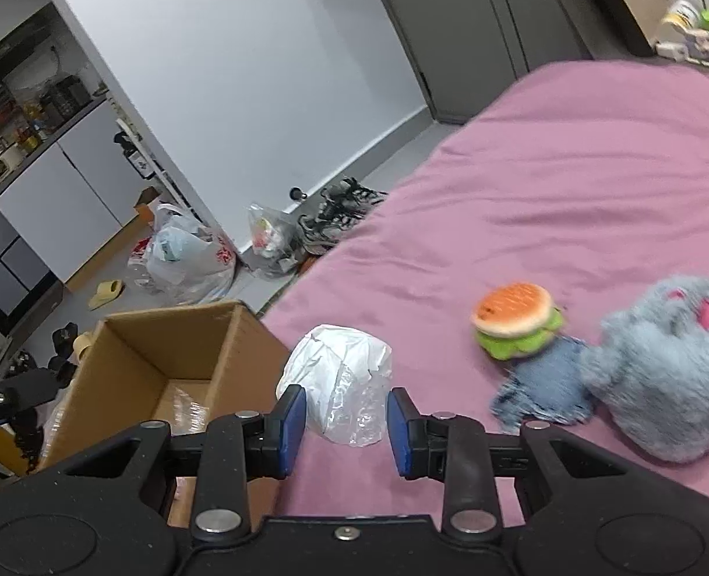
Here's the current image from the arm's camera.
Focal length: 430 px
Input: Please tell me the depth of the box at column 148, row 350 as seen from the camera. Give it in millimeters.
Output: 346 millimeters
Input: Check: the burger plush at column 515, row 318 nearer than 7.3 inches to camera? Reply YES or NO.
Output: NO
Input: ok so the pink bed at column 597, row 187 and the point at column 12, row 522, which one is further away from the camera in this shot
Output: the pink bed at column 597, row 187
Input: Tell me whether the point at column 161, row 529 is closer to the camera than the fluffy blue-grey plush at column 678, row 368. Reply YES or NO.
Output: YES
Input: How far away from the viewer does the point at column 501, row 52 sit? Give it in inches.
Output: 44.9 inches
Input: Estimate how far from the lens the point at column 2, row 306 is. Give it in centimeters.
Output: 222.8 centimeters
